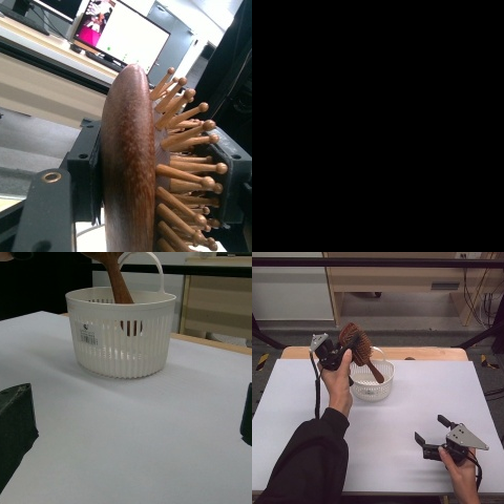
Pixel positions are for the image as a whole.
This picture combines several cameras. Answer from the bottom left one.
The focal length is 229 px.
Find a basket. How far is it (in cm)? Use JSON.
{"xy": [122, 335], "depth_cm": 28.3}
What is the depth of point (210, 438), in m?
0.214
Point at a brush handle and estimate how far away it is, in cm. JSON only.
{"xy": [116, 283], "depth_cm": 32.2}
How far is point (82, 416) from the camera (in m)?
0.245
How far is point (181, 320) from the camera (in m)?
1.494
